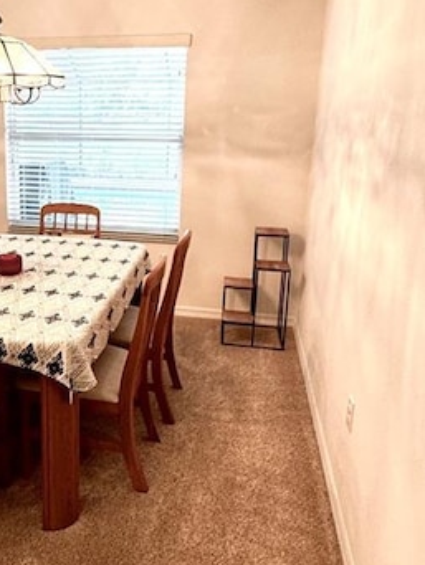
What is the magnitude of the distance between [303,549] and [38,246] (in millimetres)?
1817

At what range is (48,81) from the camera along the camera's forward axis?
1.93 meters

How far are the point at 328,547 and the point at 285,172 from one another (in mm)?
2421

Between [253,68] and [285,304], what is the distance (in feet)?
5.21

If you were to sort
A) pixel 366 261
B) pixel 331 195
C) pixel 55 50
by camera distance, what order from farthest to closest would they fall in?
pixel 55 50
pixel 331 195
pixel 366 261

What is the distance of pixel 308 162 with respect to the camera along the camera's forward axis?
3747 millimetres

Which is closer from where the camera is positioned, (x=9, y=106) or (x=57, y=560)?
(x=57, y=560)

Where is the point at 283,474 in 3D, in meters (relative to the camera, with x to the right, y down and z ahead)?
(0.25, 0.79, 2.39)

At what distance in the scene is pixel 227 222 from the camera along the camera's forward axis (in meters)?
3.87

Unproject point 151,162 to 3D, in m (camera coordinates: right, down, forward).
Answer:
(-0.48, -0.90, 3.83)

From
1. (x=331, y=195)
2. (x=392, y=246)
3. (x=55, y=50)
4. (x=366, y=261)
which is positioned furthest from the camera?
(x=55, y=50)

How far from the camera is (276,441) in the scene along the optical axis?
8.56 ft

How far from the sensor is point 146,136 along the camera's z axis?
3.77 meters

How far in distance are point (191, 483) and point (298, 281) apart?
1992 mm

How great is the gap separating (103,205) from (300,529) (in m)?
2.62

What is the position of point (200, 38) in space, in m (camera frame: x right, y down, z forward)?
(-0.11, -1.66, 3.53)

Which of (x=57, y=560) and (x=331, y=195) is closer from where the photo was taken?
(x=57, y=560)

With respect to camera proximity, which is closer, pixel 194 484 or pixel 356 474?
pixel 356 474

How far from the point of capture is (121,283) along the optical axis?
7.45 feet

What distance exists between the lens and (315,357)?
9.68 feet

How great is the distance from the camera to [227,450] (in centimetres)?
250

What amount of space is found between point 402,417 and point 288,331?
8.13 ft

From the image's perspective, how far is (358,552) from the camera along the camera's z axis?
1819 mm
